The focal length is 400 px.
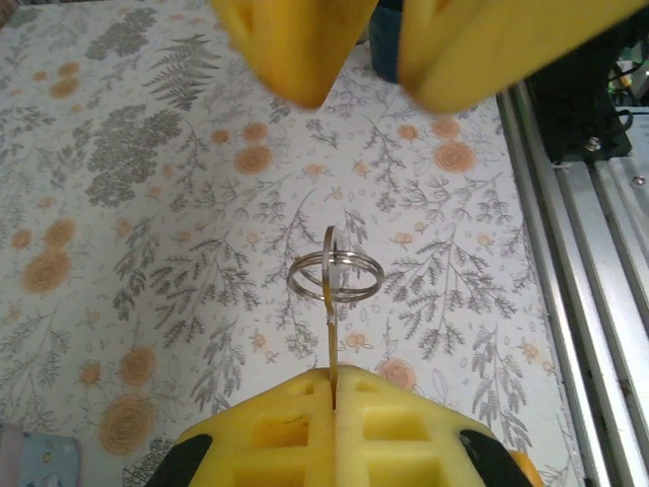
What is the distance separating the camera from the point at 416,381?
11.11 inches

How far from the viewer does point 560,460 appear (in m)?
0.249

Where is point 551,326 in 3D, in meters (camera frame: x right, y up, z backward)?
(0.167, -0.061, -0.293)

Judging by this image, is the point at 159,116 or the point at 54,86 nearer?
the point at 159,116

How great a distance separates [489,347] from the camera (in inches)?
11.40

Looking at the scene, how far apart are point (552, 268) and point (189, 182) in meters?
0.344

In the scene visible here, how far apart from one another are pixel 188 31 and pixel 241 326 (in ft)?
1.472

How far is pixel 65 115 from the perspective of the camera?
48.1cm

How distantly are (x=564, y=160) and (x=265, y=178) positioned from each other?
287 mm

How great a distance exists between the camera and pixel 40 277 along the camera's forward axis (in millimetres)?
361

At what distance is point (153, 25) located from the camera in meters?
0.567

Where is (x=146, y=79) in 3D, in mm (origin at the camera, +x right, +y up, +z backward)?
(-232, 211, -502)

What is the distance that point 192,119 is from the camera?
0.453 meters

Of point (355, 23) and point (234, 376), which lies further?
point (234, 376)

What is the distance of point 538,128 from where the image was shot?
1.290ft

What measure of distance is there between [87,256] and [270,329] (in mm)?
196

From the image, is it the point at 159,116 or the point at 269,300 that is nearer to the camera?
the point at 269,300
